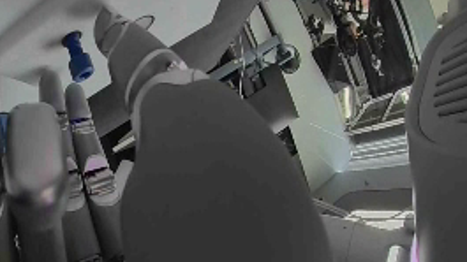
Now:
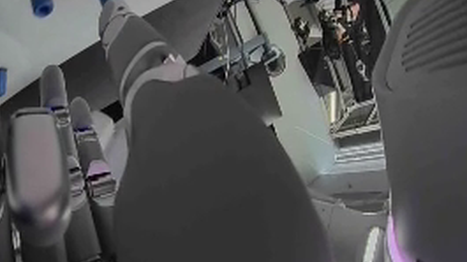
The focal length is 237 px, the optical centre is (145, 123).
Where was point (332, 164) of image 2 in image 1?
[348, 161]
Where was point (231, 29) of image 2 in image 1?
[245, 32]
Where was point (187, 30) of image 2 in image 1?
[209, 49]
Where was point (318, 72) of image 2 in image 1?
[332, 69]
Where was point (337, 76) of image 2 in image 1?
[351, 71]
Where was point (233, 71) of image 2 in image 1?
[248, 73]
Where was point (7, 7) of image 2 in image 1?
[40, 68]
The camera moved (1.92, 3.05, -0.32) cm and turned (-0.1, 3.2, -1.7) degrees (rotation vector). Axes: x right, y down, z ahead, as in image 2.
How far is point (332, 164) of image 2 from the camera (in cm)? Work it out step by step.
In image 1: (348, 161)
Lens distortion: too large to triangulate
Depth ≈ 293.4 cm
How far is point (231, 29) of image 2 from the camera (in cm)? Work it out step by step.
In image 1: (245, 32)
Lens distortion: too large to triangulate
Depth ≈ 161.5 cm
